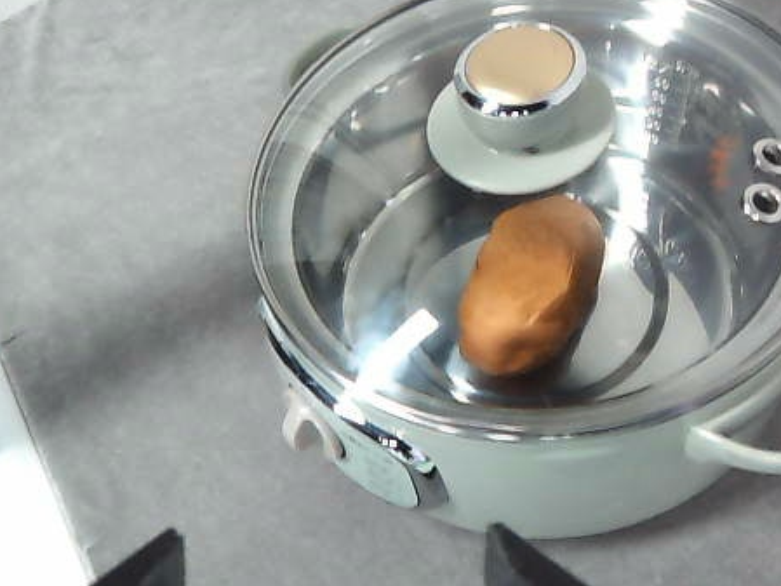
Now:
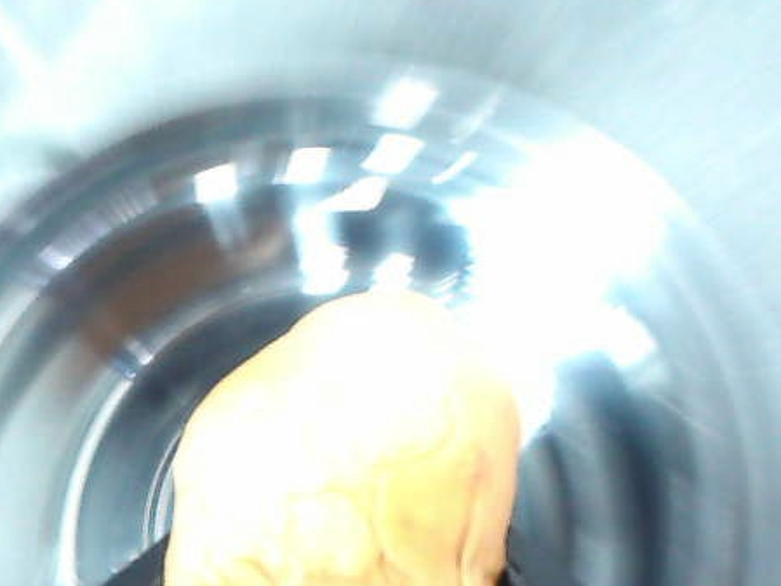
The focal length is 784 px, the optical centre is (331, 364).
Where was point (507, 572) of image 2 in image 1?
on the gripper
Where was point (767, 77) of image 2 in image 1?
out of view
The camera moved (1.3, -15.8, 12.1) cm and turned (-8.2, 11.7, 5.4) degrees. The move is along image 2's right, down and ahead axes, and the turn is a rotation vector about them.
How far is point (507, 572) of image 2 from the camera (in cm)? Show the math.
Same point in image 1: it moves with the camera, so can't triangulate
Depth by eye: about 10.7 cm
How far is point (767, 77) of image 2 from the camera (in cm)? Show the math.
Same point in image 1: out of view, so can't triangulate
Depth by eye: about 38.4 cm
